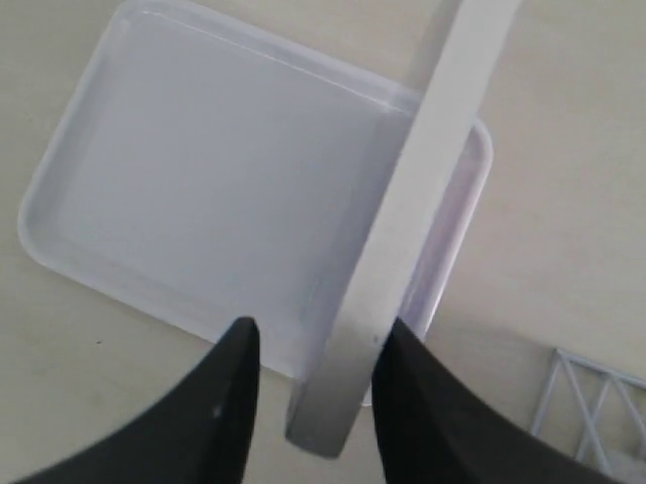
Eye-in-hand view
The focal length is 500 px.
The camera is separated from point (x=188, y=123) by 32 cm.
The distance from the camera to point (x=261, y=19) is 33 cm.
The range from the camera to point (x=121, y=330) is 31 cm.
The Euclidean distance from point (x=46, y=250) to point (x=289, y=22) measures 21 cm.
Point (x=451, y=211) sits 31 cm from the camera.
